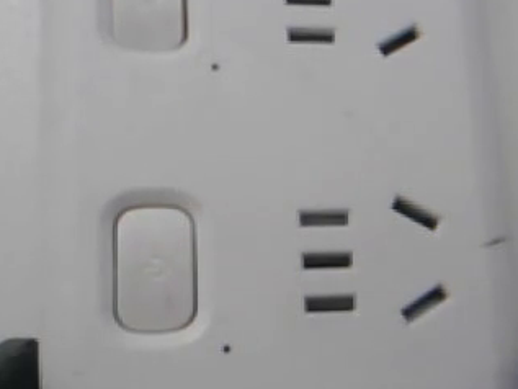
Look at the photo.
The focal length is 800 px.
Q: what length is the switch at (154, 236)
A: It's about 0.7 in long.
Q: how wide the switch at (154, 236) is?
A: About 0.4 in, judging by the image.
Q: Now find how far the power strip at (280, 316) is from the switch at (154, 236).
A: I get 0.8 in.
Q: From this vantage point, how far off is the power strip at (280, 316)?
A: Around 4.5 in.
